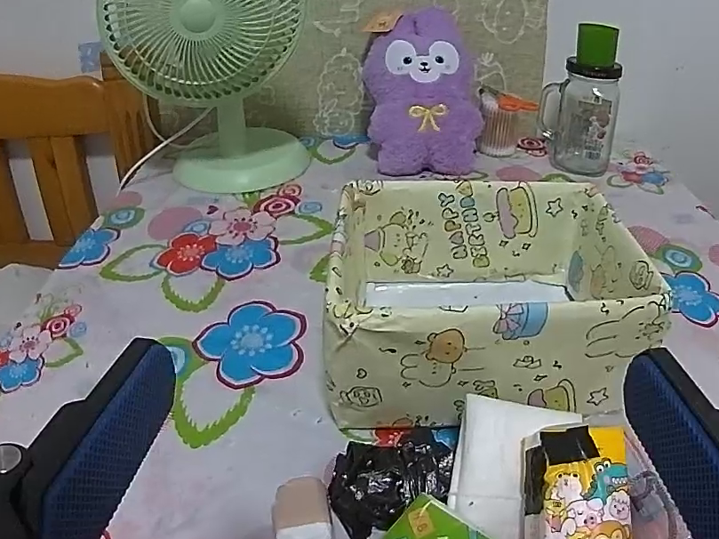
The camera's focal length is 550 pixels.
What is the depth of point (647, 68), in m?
0.763
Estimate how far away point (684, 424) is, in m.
0.079
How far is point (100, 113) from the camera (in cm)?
70.4
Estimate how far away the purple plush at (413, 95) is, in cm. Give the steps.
True size ≈ 13.5 cm
Edges: (369, 101), (477, 87)
Size in the image = √((477 − 369)² + (101 − 87)²) = 109 px
Depth = focal length × true size ÷ size in the image = 550 × 13.5 ÷ 109 = 68.1 cm
